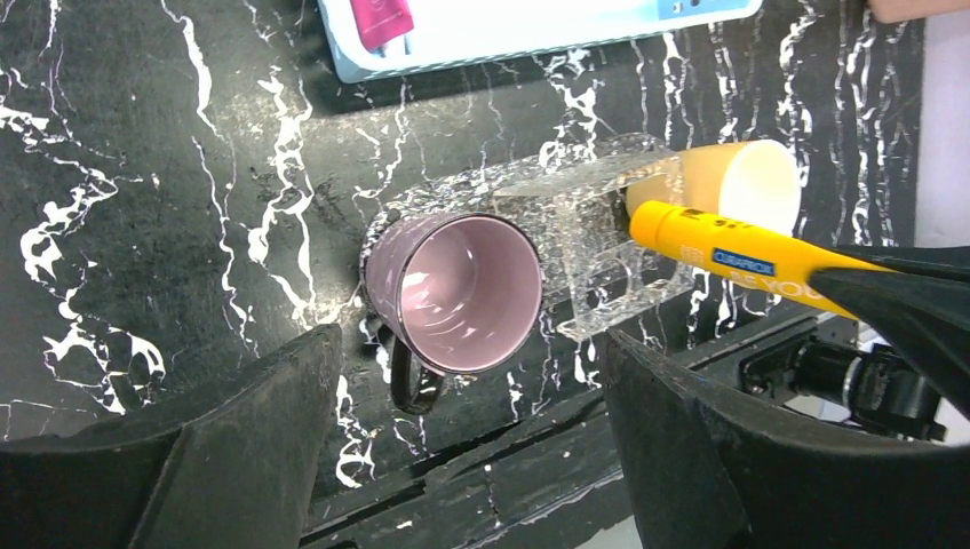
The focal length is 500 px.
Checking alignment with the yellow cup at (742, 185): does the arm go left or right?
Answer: right
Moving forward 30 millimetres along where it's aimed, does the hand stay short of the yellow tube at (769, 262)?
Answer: yes
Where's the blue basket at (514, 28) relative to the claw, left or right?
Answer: right
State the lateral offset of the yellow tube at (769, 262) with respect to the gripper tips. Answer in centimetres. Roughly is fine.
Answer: 14 centimetres to the right
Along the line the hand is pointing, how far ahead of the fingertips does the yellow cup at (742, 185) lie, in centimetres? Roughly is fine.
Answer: approximately 17 centimetres
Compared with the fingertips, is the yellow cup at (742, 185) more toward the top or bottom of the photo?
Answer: top
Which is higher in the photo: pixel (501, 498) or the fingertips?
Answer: the fingertips
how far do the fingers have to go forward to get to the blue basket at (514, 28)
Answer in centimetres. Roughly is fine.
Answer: approximately 28 centimetres
